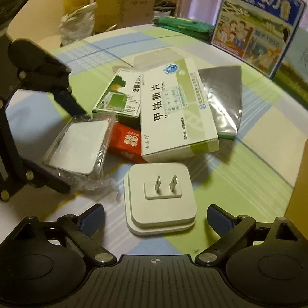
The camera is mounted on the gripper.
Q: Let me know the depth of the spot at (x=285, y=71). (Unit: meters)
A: 0.348 m
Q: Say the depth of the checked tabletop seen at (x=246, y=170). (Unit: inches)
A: 8.1 in
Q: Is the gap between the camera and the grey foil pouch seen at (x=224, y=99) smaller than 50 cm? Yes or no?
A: yes
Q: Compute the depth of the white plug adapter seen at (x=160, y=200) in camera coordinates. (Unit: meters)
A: 0.140 m
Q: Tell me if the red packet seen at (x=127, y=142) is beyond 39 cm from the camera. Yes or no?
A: no
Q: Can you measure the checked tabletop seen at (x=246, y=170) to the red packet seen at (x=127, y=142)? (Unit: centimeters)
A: 15.0 cm
